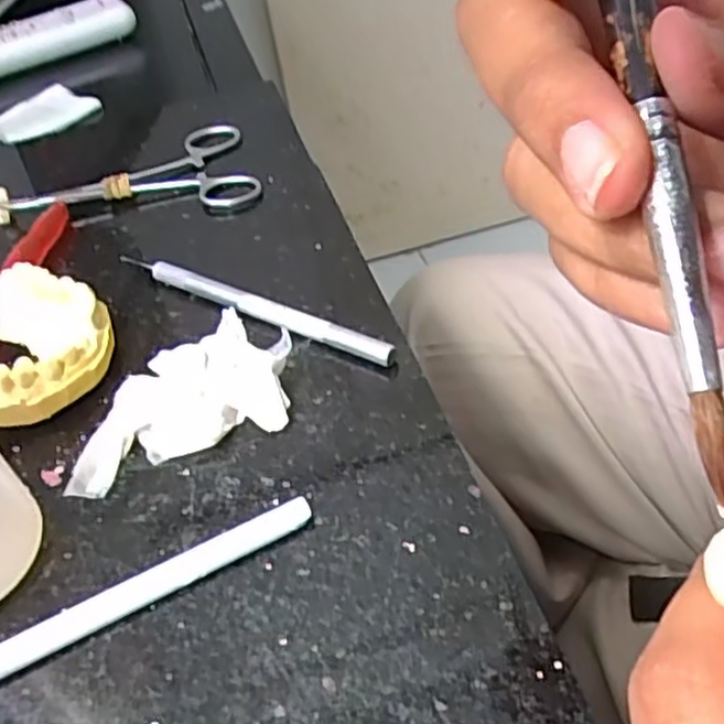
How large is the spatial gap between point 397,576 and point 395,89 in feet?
3.617

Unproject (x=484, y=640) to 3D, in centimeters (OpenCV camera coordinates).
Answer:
(3.2, 7.3, 20.4)

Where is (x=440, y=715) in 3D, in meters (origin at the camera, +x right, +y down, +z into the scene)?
(0.019, 0.087, 0.193)

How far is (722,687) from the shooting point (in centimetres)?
8.8

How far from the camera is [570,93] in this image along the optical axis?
9.7 centimetres

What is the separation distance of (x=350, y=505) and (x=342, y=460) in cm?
1.7

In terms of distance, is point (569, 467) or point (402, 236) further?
point (402, 236)

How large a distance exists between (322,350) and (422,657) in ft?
0.393

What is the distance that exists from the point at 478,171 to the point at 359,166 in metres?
0.227

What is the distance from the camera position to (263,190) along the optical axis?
1.189ft

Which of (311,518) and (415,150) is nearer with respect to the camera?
(311,518)

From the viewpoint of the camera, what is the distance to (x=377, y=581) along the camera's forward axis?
8.65 inches

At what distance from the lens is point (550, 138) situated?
10.0 cm

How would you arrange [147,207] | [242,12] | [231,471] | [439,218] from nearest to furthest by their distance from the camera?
[231,471], [147,207], [242,12], [439,218]

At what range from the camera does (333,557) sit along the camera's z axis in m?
0.227

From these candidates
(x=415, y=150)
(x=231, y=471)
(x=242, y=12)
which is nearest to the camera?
(x=231, y=471)

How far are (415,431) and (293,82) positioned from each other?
1.044m

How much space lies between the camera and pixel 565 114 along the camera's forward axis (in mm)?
97

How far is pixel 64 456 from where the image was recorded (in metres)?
0.266

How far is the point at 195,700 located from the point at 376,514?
69 mm

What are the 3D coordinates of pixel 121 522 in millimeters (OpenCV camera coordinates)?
(-74, 49, 245)

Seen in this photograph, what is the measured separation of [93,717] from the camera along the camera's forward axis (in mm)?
205

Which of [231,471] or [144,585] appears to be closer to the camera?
[144,585]
